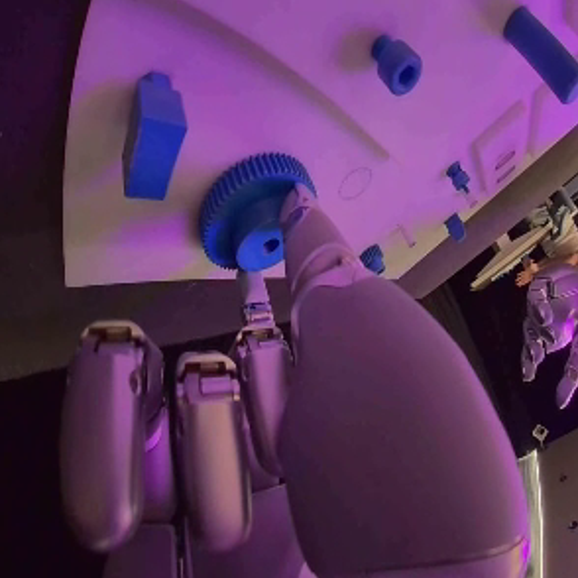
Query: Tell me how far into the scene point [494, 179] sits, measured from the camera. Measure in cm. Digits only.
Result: 21.7
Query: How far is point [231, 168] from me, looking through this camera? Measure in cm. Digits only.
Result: 11.5
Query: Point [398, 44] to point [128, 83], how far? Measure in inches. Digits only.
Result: 3.5
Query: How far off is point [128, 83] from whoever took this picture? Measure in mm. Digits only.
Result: 69
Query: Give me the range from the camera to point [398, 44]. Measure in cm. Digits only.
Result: 7.5
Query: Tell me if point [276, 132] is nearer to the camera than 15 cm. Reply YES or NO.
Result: YES
